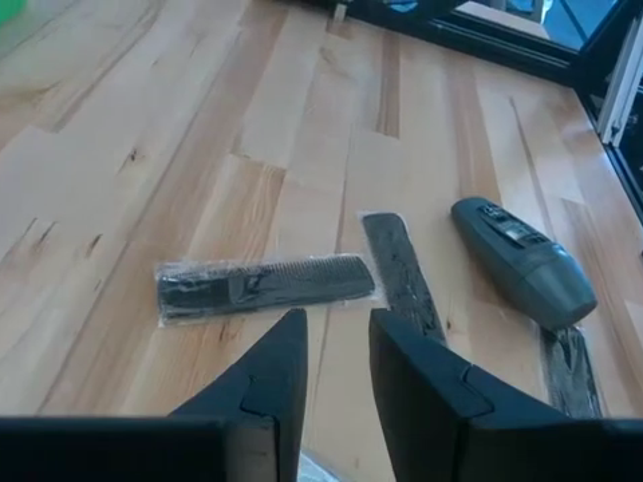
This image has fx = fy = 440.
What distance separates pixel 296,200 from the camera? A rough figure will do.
30 cm
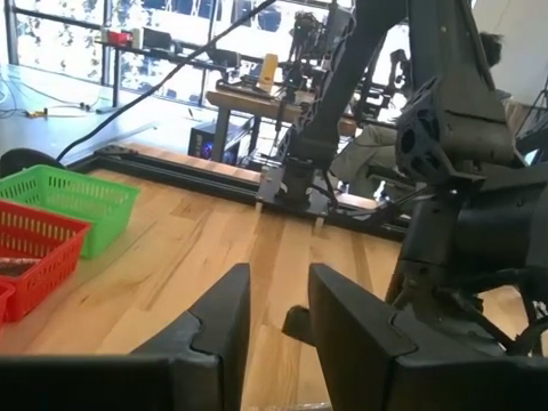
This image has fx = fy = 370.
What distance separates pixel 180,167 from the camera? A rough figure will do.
70 cm
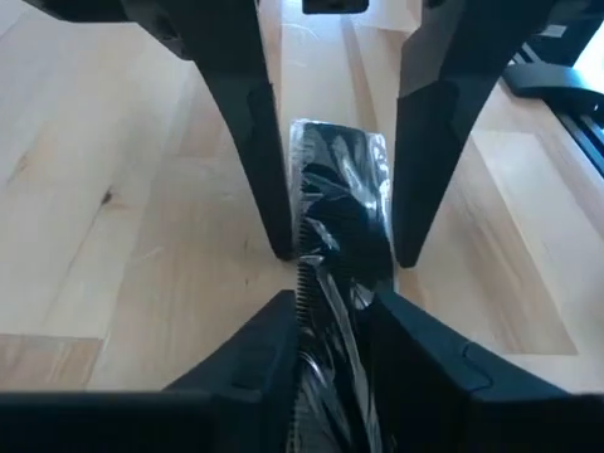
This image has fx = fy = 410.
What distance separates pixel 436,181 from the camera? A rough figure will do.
11 cm
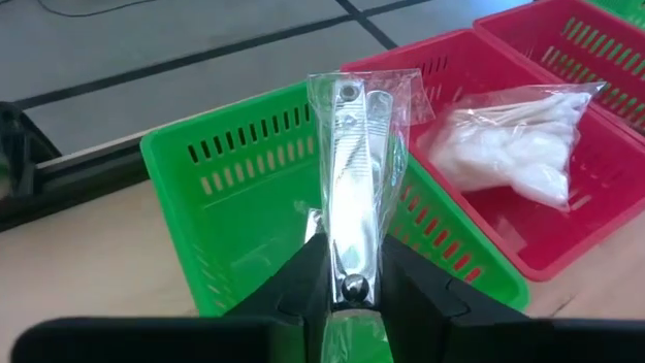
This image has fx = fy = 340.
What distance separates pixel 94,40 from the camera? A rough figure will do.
172 cm
